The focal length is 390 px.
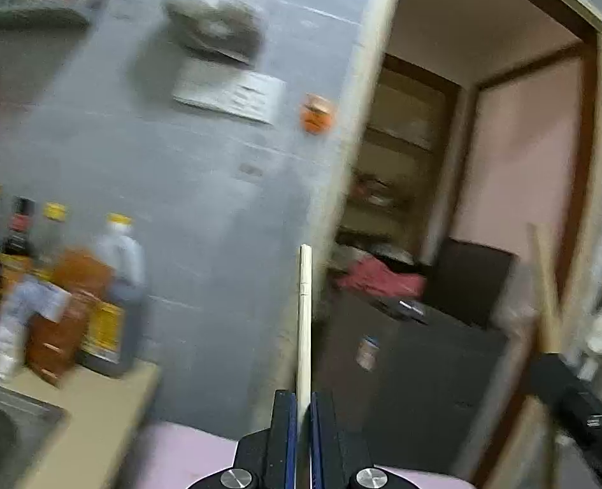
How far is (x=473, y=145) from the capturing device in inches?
72.99

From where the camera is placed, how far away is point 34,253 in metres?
0.58

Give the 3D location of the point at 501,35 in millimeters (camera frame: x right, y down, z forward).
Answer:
(1061, -1167, 1693)

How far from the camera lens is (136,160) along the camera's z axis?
2.073 feet

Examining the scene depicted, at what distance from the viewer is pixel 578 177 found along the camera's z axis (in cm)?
90.0

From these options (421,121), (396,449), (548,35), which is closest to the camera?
(396,449)

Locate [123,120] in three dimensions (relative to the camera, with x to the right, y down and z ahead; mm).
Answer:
(-311, -230, 622)

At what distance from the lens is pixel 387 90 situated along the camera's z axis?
206.0 centimetres

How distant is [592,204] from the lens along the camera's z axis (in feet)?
2.75

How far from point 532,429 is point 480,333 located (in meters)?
0.42

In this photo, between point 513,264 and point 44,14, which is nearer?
point 44,14

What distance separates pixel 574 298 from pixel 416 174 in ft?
4.61

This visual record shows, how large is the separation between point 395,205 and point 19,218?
72.61 inches

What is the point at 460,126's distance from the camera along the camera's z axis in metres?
1.98

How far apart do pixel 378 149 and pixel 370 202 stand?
1.023 feet

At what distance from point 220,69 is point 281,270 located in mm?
379

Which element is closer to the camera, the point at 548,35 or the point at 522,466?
the point at 522,466

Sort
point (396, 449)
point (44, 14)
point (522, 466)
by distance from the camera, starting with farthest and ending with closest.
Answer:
point (396, 449), point (522, 466), point (44, 14)

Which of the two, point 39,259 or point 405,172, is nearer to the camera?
point 39,259

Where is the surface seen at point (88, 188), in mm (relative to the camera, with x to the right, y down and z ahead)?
(-376, -112, 621)

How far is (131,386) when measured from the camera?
0.55 meters

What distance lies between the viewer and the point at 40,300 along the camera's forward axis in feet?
1.62

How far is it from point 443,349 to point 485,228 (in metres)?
0.69
